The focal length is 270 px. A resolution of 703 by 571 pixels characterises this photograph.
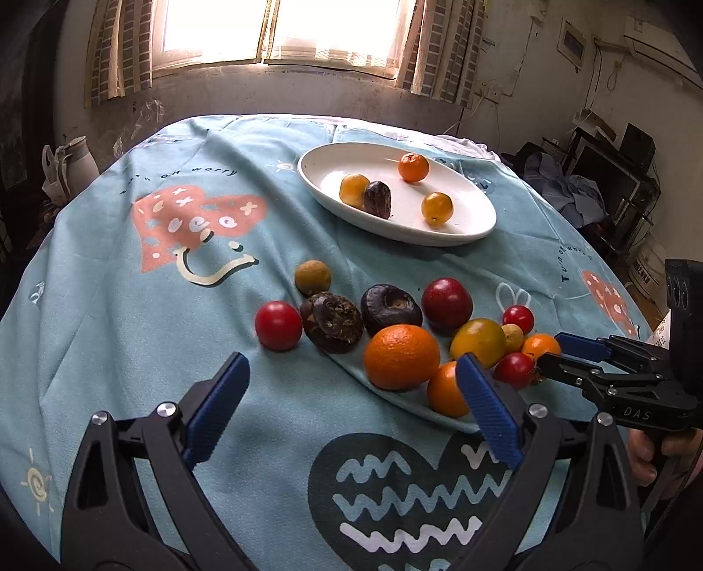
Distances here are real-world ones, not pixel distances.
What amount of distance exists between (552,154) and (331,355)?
65.14 inches

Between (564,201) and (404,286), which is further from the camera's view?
(564,201)

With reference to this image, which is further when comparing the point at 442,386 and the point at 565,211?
the point at 565,211

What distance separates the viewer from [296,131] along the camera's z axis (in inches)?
19.53

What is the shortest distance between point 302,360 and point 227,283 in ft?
0.271

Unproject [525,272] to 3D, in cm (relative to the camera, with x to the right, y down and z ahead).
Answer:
(20.6, -0.7, 27.4)

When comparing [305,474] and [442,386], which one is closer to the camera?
[305,474]

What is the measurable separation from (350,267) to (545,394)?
0.655 ft

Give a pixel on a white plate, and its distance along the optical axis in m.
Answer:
[440, 240], 0.234 m

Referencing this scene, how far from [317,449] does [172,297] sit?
0.478 feet

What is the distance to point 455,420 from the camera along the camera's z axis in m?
0.138

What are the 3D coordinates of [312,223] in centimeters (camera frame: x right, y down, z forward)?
(-3.5, -5.0, 23.8)

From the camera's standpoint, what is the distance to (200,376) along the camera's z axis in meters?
0.136

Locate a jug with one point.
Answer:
(79, 163)

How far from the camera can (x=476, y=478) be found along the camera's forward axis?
11.8 centimetres

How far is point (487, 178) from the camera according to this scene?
0.454 m

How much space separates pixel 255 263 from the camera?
0.207 m

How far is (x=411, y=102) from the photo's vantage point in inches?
38.95

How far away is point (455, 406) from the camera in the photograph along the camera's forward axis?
0.135 meters
